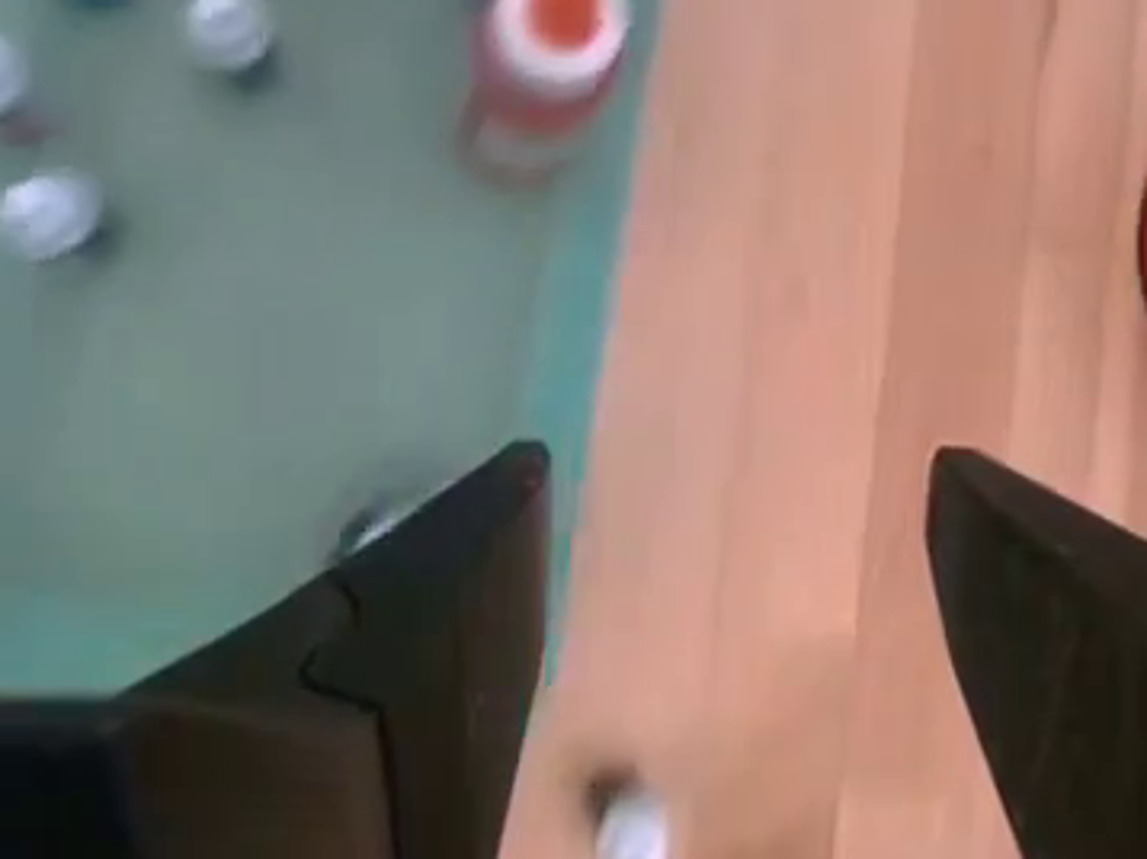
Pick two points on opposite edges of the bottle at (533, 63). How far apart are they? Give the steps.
Actual span ≈ 3.2 cm
Opposite edges: (476, 36), (603, 97)
Span in pixels = √((603 - 476)² + (97 - 36)²) = 141 px
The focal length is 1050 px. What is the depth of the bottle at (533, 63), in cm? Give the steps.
Distance = focal length · actual span / span in pixels = 1050 · 3.2 / 141 = 23.8 cm
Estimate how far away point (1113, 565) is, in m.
0.076
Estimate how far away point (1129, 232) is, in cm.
35.4
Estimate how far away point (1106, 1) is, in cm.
35.8
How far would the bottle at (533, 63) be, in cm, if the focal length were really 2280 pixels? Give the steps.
Distance = focal length · actual span / span in pixels = 2280 · 3.2 / 141 = 51.7 cm
